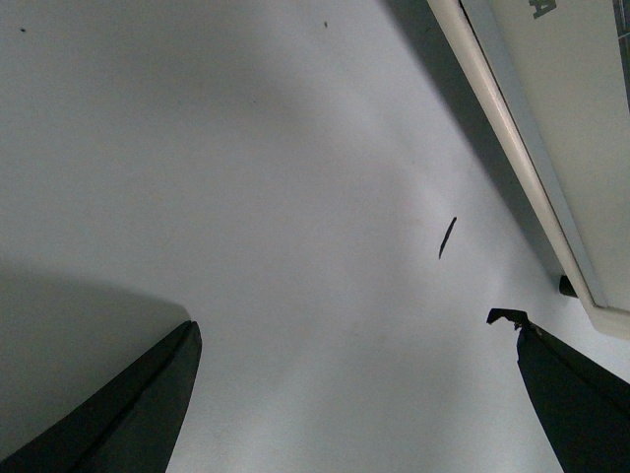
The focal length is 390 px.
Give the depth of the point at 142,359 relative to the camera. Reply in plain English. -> From the viewpoint of this photo, the point at 142,359 is 8.0 centimetres away.
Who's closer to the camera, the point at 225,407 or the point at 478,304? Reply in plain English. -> Between the point at 225,407 and the point at 478,304, the lens is nearest to the point at 225,407.
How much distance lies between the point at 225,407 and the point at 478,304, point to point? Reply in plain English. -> The direct distance between the point at 225,407 and the point at 478,304 works out to 15.3 centimetres.
